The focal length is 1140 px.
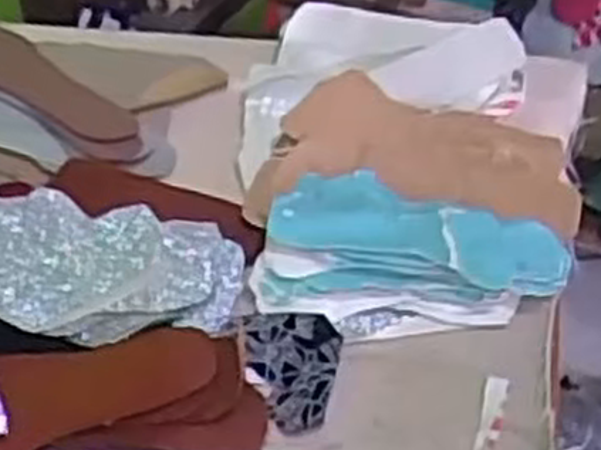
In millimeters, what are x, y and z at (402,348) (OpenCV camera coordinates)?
(68, 82, 750)

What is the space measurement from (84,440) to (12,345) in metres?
0.077

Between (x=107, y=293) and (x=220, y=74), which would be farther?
(x=220, y=74)

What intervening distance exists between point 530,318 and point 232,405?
0.700 feet

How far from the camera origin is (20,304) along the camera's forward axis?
0.732m

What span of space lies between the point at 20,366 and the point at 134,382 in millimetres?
69

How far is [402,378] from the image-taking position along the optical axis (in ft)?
2.410

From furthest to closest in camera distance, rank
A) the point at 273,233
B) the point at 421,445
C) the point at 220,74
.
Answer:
the point at 220,74 → the point at 273,233 → the point at 421,445

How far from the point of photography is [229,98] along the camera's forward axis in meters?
0.940

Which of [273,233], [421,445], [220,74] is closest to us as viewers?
[421,445]

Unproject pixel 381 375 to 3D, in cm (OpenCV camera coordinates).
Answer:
(5.2, 9.8, 73.4)

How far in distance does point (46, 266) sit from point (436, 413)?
273 mm

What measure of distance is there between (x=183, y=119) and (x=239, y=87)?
56 millimetres

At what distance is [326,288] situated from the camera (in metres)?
0.757

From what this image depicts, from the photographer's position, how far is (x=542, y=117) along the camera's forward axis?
2.965ft

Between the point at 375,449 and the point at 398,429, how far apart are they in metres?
0.021

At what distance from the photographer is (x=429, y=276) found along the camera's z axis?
751 millimetres

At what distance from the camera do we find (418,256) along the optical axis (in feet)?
2.459

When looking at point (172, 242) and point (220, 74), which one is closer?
point (172, 242)

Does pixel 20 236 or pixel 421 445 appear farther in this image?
pixel 20 236

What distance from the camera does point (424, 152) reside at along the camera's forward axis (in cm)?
83.3

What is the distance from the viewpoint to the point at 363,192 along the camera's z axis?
806mm

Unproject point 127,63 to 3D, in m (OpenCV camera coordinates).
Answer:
(-0.144, -0.134, 0.955)
